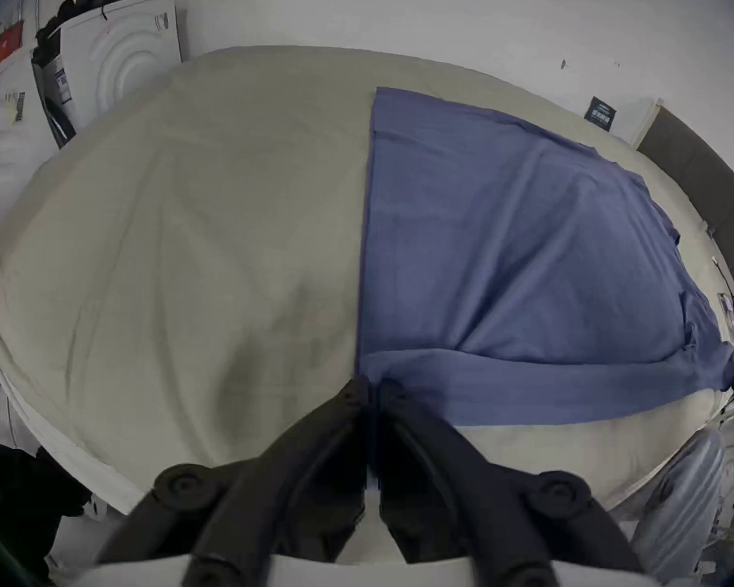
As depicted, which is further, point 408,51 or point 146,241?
point 408,51

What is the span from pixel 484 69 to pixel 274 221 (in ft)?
3.563

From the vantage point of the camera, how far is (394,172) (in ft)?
0.729

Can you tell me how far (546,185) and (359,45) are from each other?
3.093 feet

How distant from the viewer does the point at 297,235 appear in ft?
0.578

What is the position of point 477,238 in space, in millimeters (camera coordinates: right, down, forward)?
(87, -43, 194)

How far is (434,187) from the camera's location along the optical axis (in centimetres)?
21.8

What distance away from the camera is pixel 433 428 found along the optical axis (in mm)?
75

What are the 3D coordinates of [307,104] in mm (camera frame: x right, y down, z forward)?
(-84, -256, 292)

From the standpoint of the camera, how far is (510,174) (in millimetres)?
241

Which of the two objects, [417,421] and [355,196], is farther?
[355,196]

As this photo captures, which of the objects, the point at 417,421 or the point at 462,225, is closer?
the point at 417,421

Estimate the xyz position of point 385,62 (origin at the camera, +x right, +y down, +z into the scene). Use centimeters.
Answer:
(4.5, -61.3, 52.0)

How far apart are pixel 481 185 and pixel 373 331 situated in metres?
0.181

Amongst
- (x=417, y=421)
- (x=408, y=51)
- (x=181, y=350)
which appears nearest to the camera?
(x=417, y=421)

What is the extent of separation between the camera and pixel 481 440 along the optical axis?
0.450ft

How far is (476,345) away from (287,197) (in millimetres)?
175

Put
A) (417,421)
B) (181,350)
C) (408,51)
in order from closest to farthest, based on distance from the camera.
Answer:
(417,421)
(181,350)
(408,51)

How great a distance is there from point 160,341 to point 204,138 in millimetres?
241

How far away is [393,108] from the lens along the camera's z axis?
0.288 m

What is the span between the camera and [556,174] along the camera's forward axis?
25.4 centimetres

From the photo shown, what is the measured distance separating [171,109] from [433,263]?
18.72 inches

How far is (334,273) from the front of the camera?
6.57 inches
